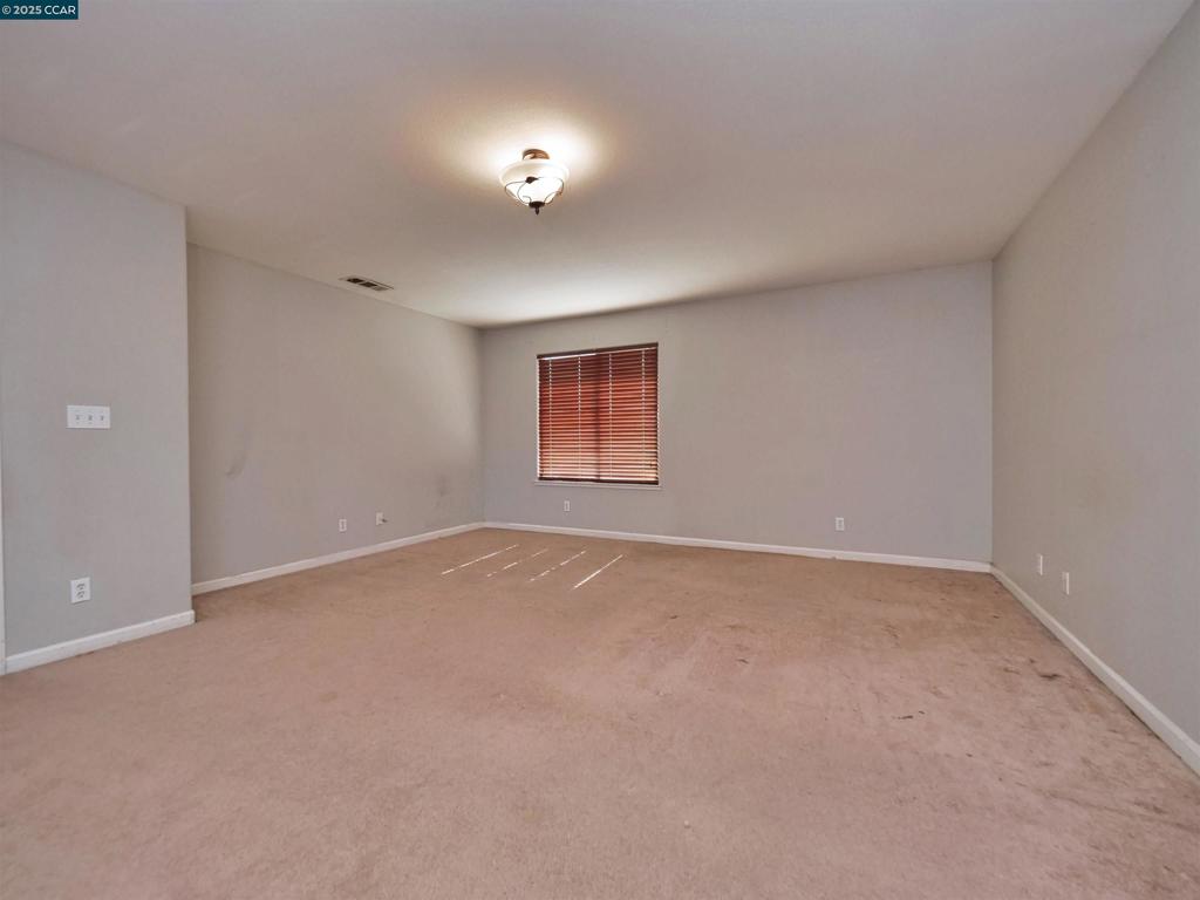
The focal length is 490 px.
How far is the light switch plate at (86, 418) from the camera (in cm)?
250.6
